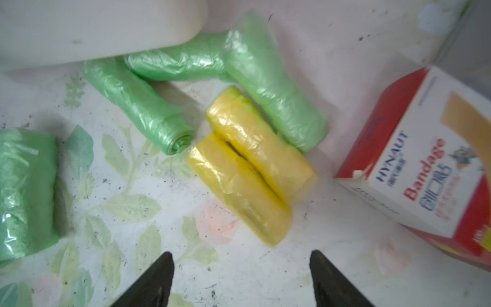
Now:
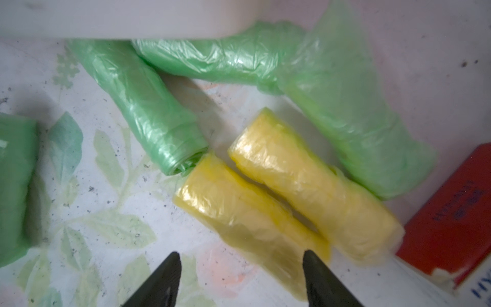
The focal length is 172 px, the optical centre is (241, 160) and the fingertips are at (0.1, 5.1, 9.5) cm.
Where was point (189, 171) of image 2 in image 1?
[183, 148]
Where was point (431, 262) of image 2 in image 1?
[353, 170]
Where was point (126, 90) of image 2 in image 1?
[130, 97]
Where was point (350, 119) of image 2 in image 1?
[266, 86]
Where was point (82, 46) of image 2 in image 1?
[95, 72]
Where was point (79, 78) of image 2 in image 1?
[85, 98]
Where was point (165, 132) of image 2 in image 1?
[161, 120]
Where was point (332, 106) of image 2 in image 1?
[253, 77]
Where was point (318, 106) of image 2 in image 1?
[245, 77]
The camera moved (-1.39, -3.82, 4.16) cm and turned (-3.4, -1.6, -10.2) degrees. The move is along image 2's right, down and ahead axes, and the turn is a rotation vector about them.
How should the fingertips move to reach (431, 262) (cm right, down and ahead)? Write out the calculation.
In image 1: (353, 170)
Lens distortion: small, but non-square pixels can throw off triangulation
Depth by eye ≈ 9.7 cm
Right of the camera ≈ 10.8 cm
Down from the camera ≈ 5.4 cm
Offset = (right, down, depth) − fingertips = (10.8, 5.4, 9.7) − (0.1, 5.1, 9.5) = (10.7, 0.3, 0.2) cm
Between the fingers? no
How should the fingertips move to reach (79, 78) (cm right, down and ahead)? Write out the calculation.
In image 1: (85, 98)
Lens distortion: small
With the camera's turn undone = (85, 98) rotated by (3.4, 1.6, 10.2) degrees = (104, 61)
Disparity in x = 104 − 79 = 25 px
Pixels from centre = 104 − 241 = -137 px
Depth = (focal length × move right − pixels from centre × move ahead) ÷ disparity = (172 × (-1.39) − (-137) × 4.16) ÷ 25 = (-239.08 − (-569.92)) ÷ 25 = 330.84 ÷ 25 = 13.2 cm
Right of the camera ≈ -12.4 cm
Down from the camera ≈ -5.9 cm
Offset = (right, down, depth) − fingertips = (-12.4, -5.9, 13.2) − (0.1, 5.1, 9.5) = (-12.5, -11.0, 3.7) cm
Between the fingers? no
